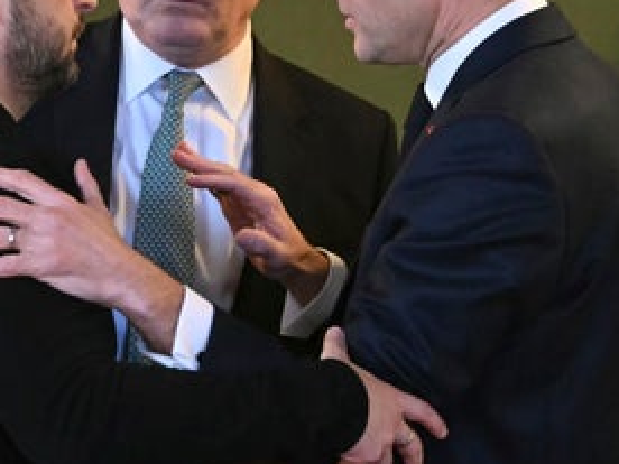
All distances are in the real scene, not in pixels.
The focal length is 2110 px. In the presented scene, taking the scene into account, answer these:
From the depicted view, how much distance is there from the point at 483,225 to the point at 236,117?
80 cm

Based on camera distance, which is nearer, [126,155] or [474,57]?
[474,57]

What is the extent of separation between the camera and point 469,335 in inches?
93.0

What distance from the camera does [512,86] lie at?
2408mm

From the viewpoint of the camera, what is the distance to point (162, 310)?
99.9 inches

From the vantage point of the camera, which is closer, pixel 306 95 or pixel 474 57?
pixel 474 57

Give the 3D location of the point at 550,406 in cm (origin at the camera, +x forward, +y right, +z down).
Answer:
(241, 27, 20)

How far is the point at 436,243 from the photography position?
7.76 feet

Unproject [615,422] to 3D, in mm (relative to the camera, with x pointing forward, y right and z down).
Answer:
(2440, 349, 217)

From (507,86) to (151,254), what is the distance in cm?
71

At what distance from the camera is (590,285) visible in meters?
2.41

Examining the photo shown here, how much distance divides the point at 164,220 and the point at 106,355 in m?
0.63

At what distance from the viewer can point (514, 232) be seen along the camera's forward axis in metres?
2.34

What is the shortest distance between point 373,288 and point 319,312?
0.49 m

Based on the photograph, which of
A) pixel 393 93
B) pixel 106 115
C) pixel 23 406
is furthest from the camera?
pixel 393 93

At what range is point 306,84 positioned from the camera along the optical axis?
3.15 metres

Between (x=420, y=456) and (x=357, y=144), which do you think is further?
(x=357, y=144)

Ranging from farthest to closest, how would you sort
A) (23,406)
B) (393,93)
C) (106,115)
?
(393,93)
(106,115)
(23,406)

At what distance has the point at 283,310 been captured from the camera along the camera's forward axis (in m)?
2.99

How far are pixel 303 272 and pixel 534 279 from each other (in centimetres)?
58

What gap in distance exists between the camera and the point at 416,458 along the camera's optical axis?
242 cm

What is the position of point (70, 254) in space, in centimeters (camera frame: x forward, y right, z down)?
(234, -27, 3)

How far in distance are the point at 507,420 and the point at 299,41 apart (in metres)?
2.08
